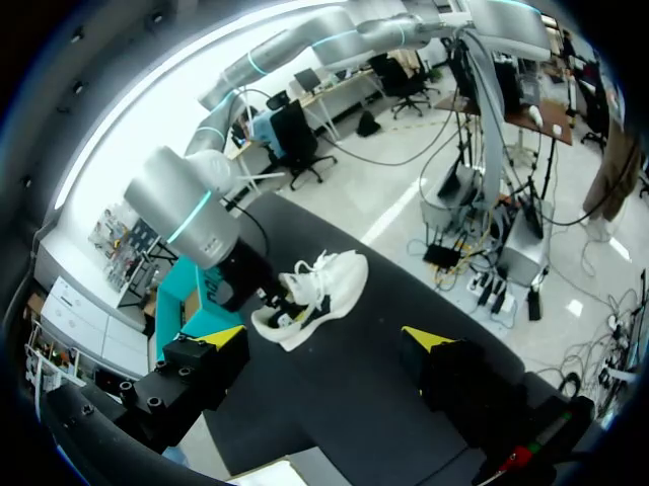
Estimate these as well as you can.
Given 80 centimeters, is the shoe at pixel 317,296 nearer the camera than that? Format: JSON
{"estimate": true}
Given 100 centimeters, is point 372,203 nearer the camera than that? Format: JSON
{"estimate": false}
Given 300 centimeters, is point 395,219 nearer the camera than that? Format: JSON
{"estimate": true}
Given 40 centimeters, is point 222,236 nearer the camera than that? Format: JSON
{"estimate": true}
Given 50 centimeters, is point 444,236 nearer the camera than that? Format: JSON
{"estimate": false}
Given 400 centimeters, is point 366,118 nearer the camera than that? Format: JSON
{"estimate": true}
